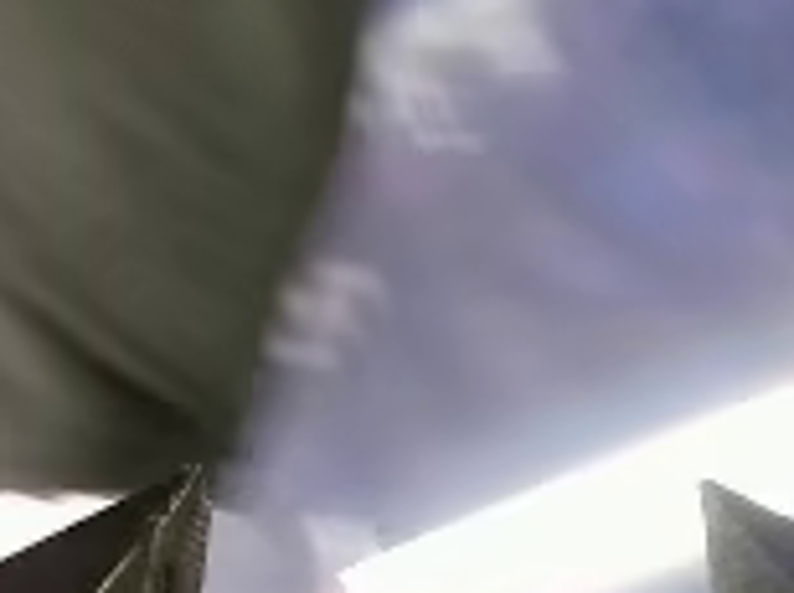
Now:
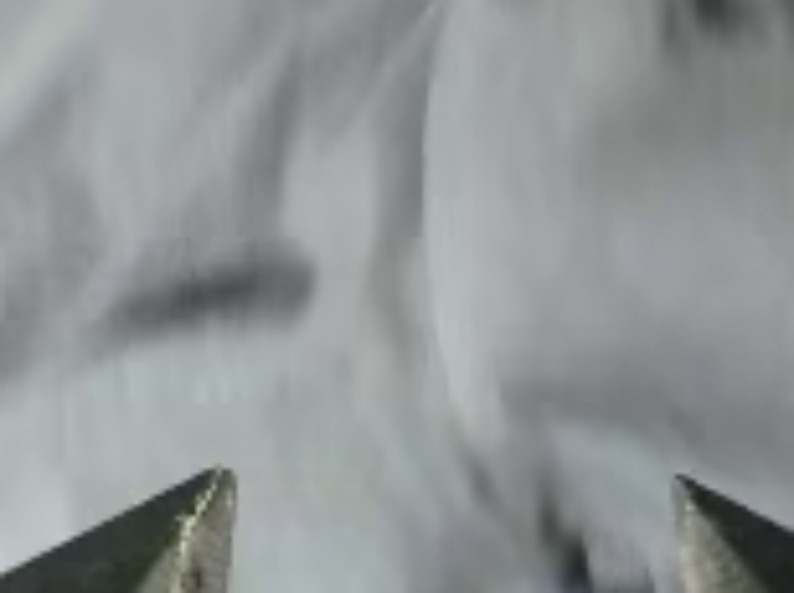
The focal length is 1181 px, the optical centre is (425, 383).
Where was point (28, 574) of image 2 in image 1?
on the gripper
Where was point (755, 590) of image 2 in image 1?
on the gripper
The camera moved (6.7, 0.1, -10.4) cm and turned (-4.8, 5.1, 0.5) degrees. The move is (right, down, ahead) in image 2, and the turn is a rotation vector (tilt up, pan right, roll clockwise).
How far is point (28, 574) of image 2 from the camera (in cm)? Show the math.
In image 1: it moves with the camera, so can't triangulate
Estimated depth ≈ 12.7 cm
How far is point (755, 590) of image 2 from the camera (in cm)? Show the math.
In image 1: it moves with the camera, so can't triangulate
Estimated depth ≈ 13.5 cm
